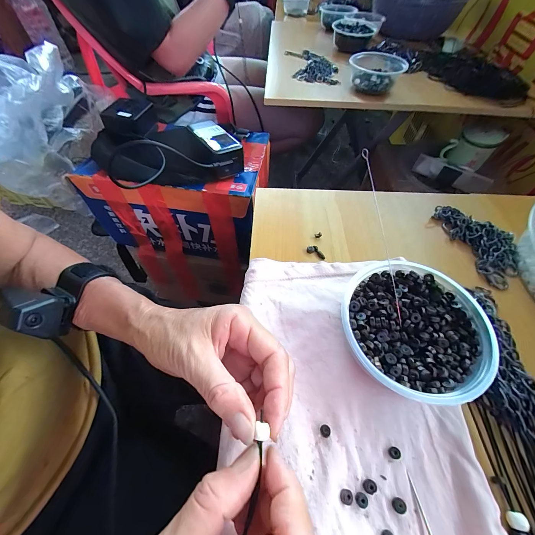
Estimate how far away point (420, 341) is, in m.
0.188
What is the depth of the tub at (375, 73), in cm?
54.0
